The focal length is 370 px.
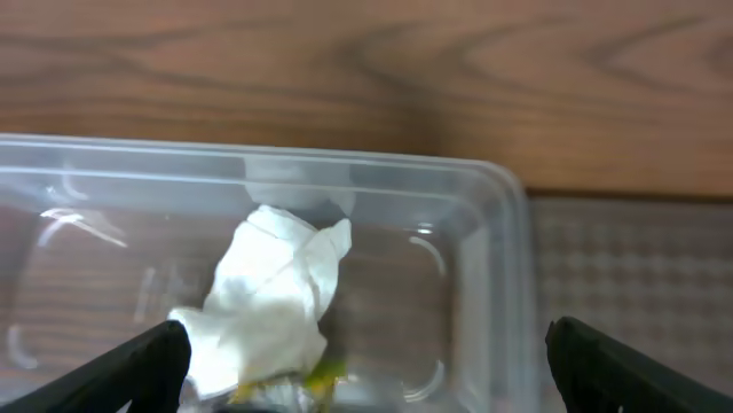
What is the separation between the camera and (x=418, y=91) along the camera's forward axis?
11.54 inches

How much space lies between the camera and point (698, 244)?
9.79 inches

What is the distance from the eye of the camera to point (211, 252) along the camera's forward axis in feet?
0.847

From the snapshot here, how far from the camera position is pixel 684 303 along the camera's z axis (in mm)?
239

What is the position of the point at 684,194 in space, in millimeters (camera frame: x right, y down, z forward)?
(224, -9, 262)

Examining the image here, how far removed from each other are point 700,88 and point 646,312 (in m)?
0.183

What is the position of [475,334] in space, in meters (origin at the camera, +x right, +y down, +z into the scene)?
(0.056, 0.067, 0.196)

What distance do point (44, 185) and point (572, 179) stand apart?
36.3 cm

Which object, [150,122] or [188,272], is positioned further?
[150,122]

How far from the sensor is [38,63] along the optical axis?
31.2 centimetres

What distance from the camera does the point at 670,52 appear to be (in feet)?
0.968

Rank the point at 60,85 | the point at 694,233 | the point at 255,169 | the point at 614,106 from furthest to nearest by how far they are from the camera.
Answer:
1. the point at 60,85
2. the point at 614,106
3. the point at 694,233
4. the point at 255,169

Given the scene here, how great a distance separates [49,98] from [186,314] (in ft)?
0.752

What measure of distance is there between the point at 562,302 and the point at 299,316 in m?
0.169

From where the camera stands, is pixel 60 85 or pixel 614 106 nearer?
pixel 614 106

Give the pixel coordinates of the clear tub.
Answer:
(378, 172)

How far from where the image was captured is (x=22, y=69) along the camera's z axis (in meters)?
0.311

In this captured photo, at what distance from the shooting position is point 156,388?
0.270 feet
